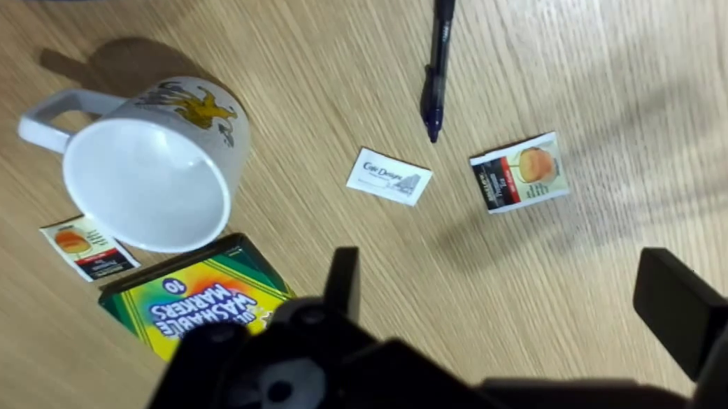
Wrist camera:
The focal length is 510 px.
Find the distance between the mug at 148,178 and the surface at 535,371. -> 0.410 m or so.
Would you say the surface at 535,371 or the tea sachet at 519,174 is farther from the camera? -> The more distant is the surface at 535,371.
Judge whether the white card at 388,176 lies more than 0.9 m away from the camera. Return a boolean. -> False
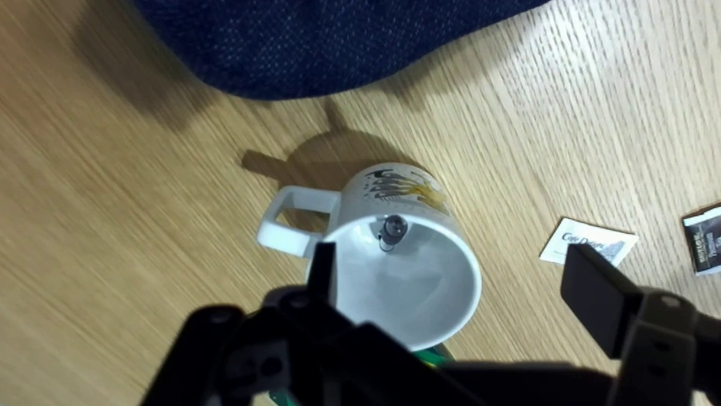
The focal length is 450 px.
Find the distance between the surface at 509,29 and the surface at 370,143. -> 0.107 m or so.
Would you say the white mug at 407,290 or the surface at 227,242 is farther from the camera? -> The more distant is the surface at 227,242.
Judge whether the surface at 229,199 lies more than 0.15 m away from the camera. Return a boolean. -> True
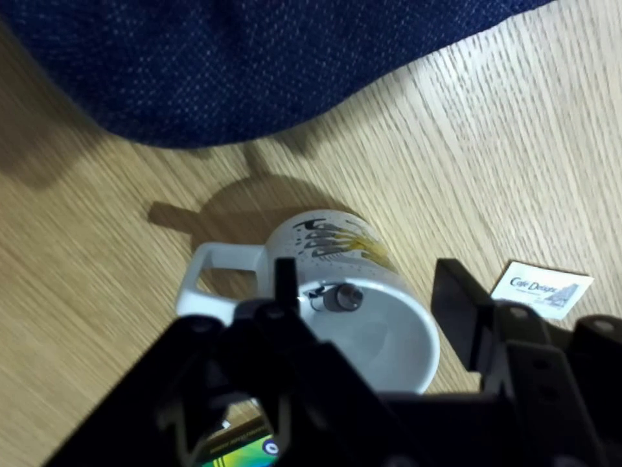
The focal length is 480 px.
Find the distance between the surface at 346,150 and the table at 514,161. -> 0.096 m or so.
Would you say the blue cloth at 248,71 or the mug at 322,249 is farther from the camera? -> The more distant is the mug.
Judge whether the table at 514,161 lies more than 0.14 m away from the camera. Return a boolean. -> True
